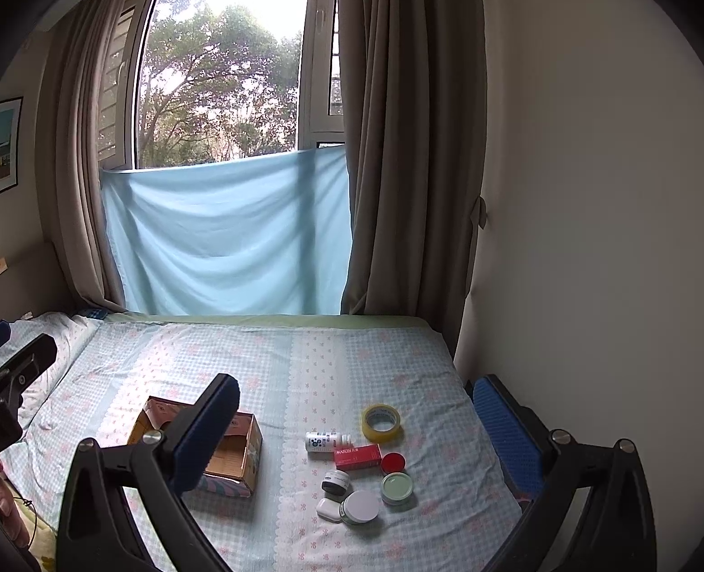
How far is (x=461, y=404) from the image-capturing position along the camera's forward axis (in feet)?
2.247

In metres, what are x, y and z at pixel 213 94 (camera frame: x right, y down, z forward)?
(-0.594, -0.831, 0.868)

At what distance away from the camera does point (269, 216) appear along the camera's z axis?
1092 millimetres

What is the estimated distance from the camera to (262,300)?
1.257 meters

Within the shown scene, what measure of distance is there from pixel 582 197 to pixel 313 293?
1109 mm

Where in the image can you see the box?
(237,455)

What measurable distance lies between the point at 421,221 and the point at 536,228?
40.6 centimetres

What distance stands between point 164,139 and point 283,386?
3.876ft

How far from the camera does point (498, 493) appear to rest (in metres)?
0.425

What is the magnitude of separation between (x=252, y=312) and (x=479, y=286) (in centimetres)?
101.4

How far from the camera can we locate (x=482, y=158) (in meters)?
0.798

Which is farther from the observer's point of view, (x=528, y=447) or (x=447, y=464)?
(x=447, y=464)

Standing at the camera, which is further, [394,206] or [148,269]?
[148,269]

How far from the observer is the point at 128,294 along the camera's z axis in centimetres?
118.8

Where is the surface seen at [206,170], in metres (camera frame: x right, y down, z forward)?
(-0.611, -0.491, 0.980)

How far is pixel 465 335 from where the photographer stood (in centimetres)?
103.8

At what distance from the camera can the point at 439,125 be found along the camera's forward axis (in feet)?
2.529
